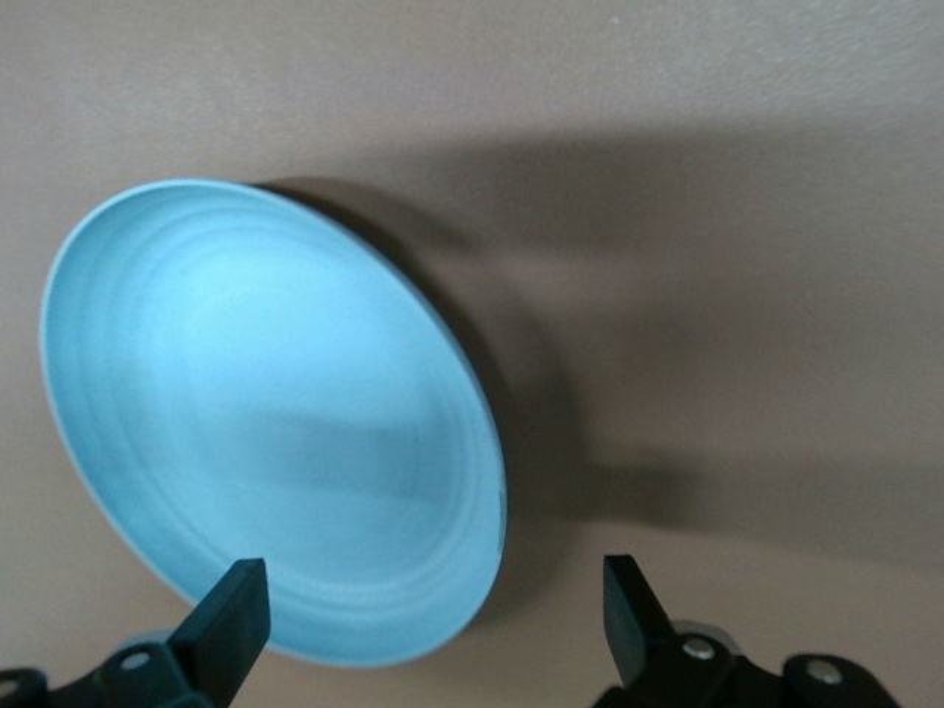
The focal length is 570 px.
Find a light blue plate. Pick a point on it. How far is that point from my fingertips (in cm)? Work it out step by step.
Where the fingertips would meet: pixel (438, 564), depth ≈ 16.4 cm
Light blue plate: pixel (263, 397), depth ≈ 23.2 cm
Ahead = object depth - fingertip depth = 23.2 - 16.4 = 6.8 cm
Right of the fingertips ≈ -7.6 cm
Down from the fingertips ≈ -4.3 cm
Distance = √(ahead² + right² + down²) = √(6.8² + (-7.6)² + (-4.3)²) = 11.1 cm
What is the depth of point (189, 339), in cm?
23.3
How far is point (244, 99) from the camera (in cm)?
18.7
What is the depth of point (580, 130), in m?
0.156
